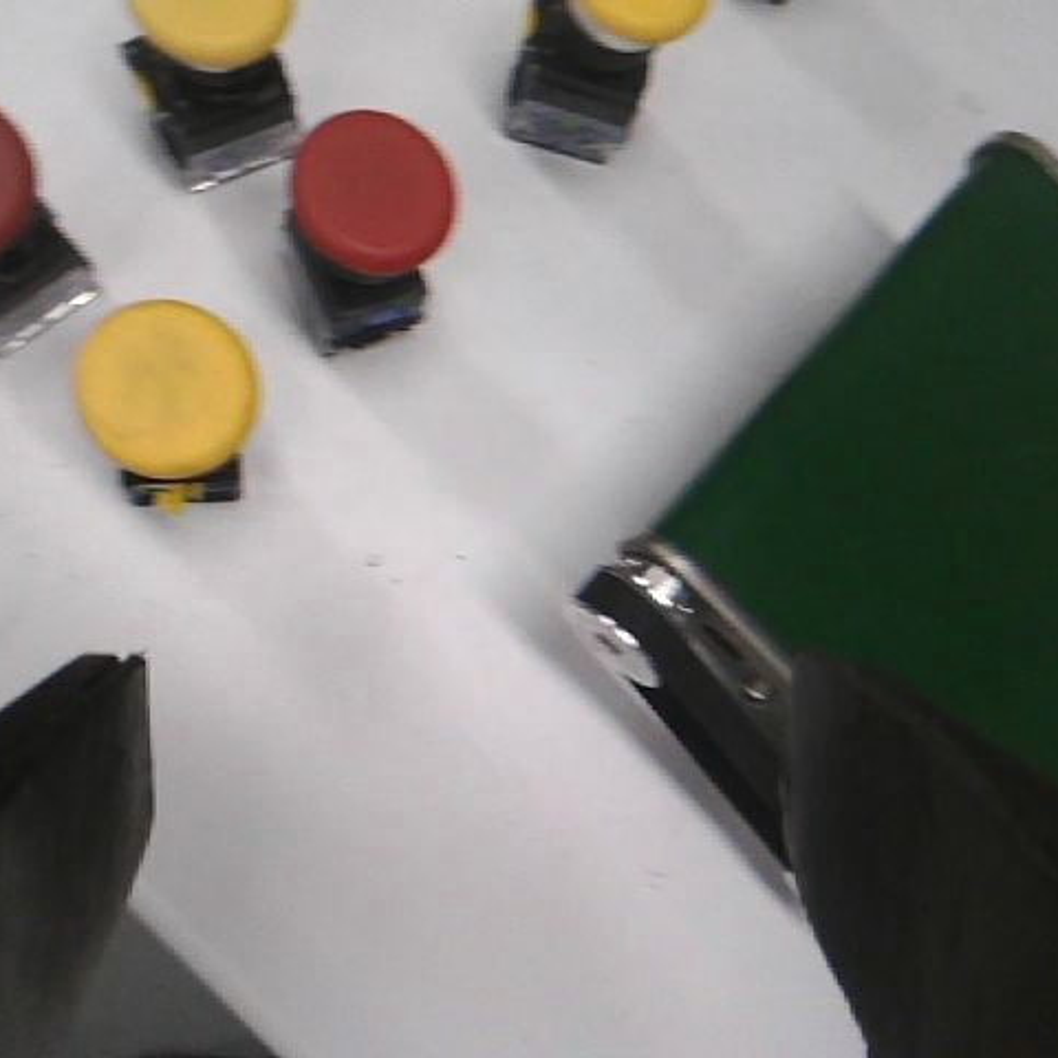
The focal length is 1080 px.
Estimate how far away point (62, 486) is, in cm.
29.1
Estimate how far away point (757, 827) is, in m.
0.287
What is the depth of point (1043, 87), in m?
0.378
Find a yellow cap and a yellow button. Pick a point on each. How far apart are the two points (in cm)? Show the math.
Yellow cap: at (192, 38), depth ≈ 24.1 cm
Yellow button: at (168, 380), depth ≈ 22.8 cm
Gap in the image plane ≈ 7.7 cm
Depth gap = 24.1 - 22.8 = 1.3 cm
Straight-line distance = √(gap in the image plane² + depth gap²) = √(7.7² + 1.3²) = 7.8 cm
